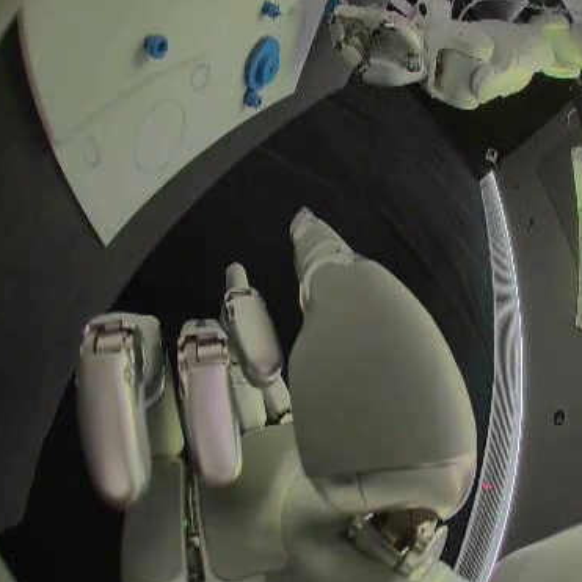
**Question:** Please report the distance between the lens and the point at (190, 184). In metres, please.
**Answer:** 0.278 metres

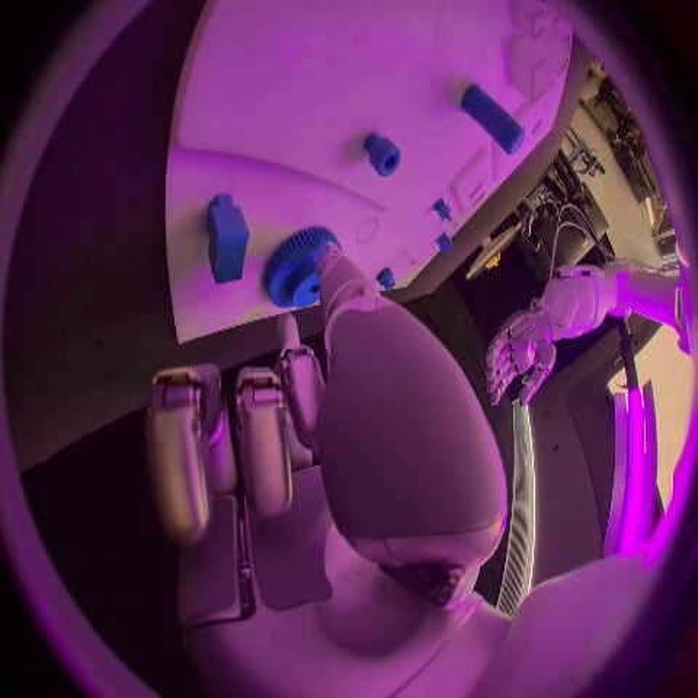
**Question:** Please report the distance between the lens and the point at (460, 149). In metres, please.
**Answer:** 0.119 metres

